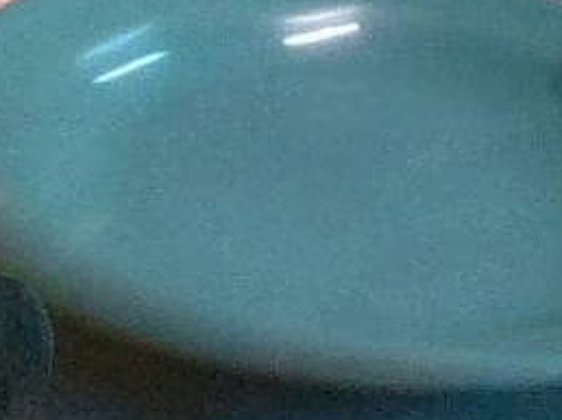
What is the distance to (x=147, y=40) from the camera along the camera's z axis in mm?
269

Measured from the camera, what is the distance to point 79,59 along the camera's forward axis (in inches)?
9.90

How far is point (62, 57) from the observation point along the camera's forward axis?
247 millimetres

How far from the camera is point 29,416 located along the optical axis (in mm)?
97

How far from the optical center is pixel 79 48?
0.829 feet

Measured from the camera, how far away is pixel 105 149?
0.24 m

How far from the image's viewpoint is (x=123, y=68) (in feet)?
0.86
